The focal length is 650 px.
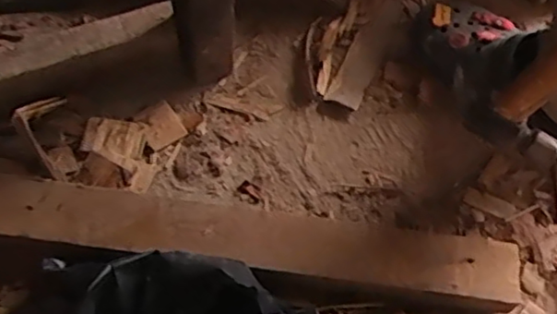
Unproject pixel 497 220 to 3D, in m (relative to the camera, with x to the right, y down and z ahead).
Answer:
(0.218, 0.063, 0.639)

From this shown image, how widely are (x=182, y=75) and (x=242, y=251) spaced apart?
0.24 metres

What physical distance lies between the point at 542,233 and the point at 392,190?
152 millimetres

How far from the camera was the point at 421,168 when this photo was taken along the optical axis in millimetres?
657

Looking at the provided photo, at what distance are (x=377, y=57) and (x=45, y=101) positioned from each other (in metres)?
0.36

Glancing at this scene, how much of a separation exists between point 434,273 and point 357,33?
31.4cm

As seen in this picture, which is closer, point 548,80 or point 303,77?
point 548,80

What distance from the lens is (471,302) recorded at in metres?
0.59

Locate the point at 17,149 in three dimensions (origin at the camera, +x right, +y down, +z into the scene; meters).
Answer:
(-0.258, -0.008, 0.658)

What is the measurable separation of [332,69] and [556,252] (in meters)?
0.30

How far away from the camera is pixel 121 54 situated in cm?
68.5

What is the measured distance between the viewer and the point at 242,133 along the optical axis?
2.258ft

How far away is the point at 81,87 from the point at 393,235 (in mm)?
353

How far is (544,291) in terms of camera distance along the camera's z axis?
608 millimetres

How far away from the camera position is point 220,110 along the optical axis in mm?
705

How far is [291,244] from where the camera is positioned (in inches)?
22.94

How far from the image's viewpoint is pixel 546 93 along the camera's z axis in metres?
0.41

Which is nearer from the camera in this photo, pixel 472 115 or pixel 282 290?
pixel 472 115

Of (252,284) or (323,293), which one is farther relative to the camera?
(323,293)

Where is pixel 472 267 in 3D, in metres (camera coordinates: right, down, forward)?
(0.174, 0.099, 0.575)

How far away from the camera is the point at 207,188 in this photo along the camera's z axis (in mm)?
655

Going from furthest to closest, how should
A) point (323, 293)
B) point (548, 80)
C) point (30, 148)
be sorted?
1. point (30, 148)
2. point (323, 293)
3. point (548, 80)

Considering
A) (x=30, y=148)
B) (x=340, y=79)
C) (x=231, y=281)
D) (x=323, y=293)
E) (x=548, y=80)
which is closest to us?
(x=548, y=80)
